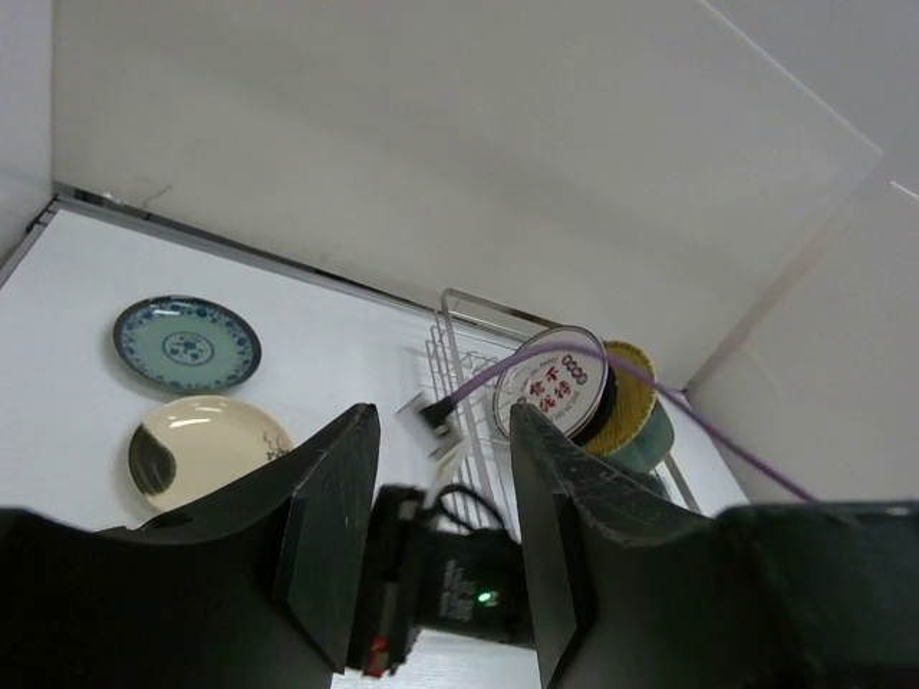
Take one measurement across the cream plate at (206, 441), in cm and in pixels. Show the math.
Real size ≈ 13.8 cm
Edge pixels: (132, 477), (261, 412)
Apparent size = √((261 − 132)² + (477 − 412)²) = 144 px
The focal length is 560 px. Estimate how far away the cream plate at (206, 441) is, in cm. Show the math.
Depth = focal length × real size / apparent size = 560 × 13.8 / 144 = 53.7 cm
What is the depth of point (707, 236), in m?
0.96
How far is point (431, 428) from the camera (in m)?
0.34
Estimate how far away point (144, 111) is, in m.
0.67
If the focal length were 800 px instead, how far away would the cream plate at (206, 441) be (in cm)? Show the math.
Depth = focal length × real size / apparent size = 800 × 13.8 / 144 = 76.7 cm
